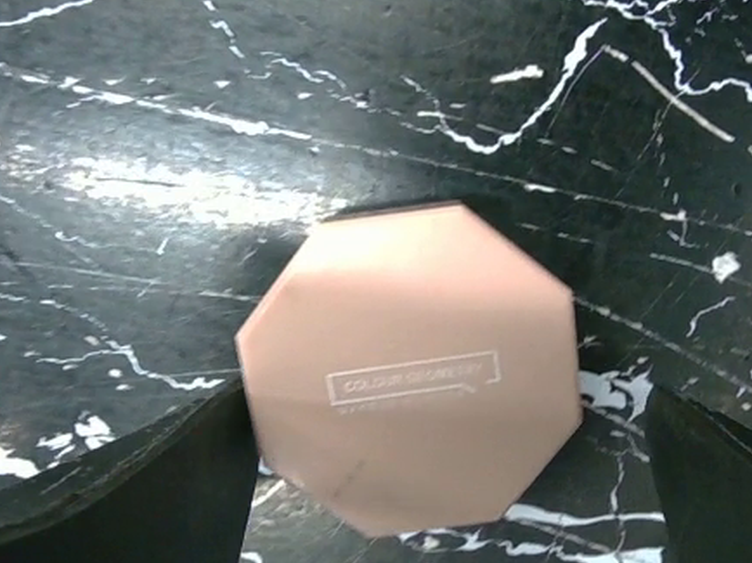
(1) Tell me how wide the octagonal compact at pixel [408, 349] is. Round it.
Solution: 6 cm, roughly.
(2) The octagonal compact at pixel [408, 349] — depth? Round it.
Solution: I'd estimate 13 cm.
